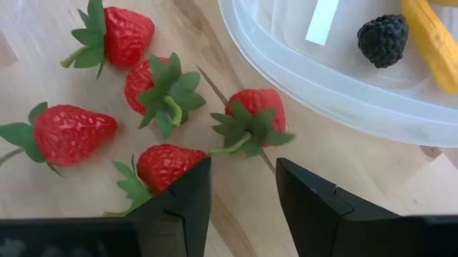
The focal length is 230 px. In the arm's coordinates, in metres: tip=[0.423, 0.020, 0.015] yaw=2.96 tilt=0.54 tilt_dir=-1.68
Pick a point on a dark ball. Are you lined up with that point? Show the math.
Dark ball: pixel (383, 39)
Spot straight below the gripper: (248, 168)
Offset right in the picture ≈ 0.071 m
Offset up in the picture ≈ 0.067 m
Picture right, in the arm's axes = (cos(yaw), sin(yaw)) = (cos(2.96), sin(2.96)) = (-0.984, 0.181)
Picture up, in the arm's axes = (-sin(yaw), cos(yaw)) = (-0.181, -0.984)
Move = offset right × picture right + offset up × picture up = 0.071 × (-0.984, 0.181) + 0.067 × (-0.181, -0.984) = (-0.082, -0.053) m
Target = tip + move = (0.423, 0.020) + (-0.082, -0.053) = (0.341, -0.033) m
Distance to move = √((-0.082)² + (-0.053)²) = 0.098 m
Lined up (within 0.02 m)? 0.098 ≥ 0.02, so no
